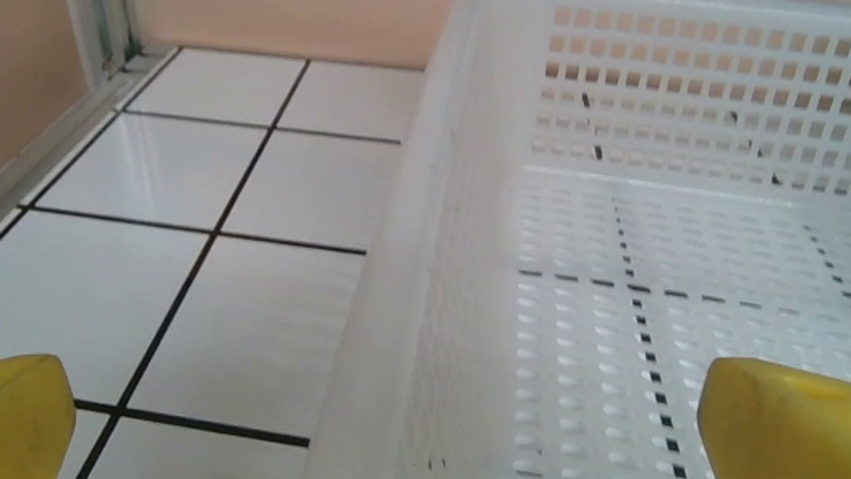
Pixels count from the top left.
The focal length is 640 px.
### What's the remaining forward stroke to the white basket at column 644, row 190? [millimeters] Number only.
232

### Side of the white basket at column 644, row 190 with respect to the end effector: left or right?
right

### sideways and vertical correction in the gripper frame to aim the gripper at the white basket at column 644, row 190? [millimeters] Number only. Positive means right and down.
[142, 98]

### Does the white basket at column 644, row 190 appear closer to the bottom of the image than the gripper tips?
no

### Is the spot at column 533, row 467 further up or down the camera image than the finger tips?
down

